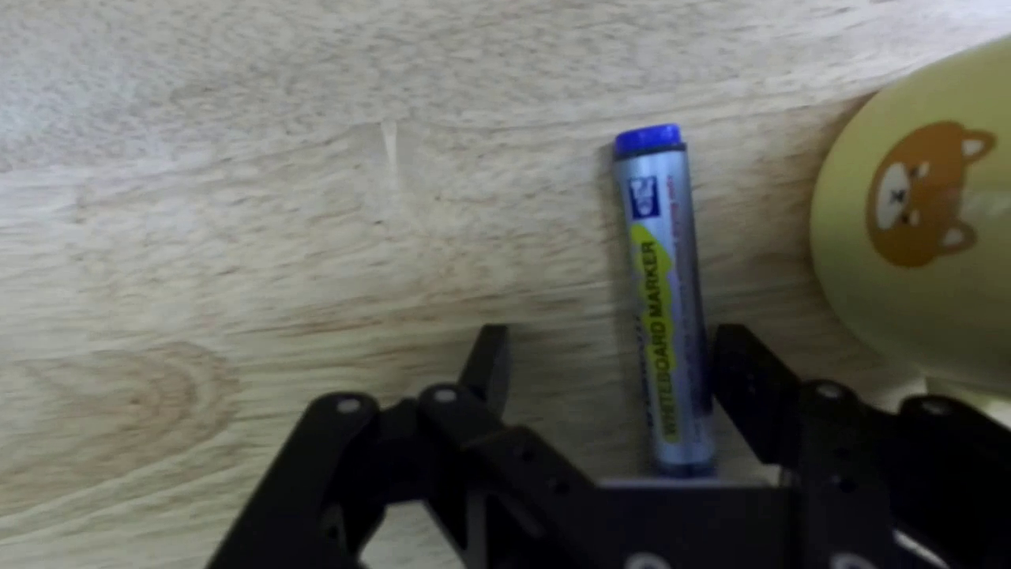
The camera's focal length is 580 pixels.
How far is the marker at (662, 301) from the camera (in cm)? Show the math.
Physical span ≈ 1.6 cm
Edges: (635, 305), (699, 298)
Span in the image = √((699 − 635)² + (305 − 298)²) = 64 px
Depth = focal length × physical span / span in the image = 580 × 1.6 / 64 = 14.5 cm
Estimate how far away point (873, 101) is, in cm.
15.0
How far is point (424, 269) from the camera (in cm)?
16.1
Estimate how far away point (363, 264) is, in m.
0.160
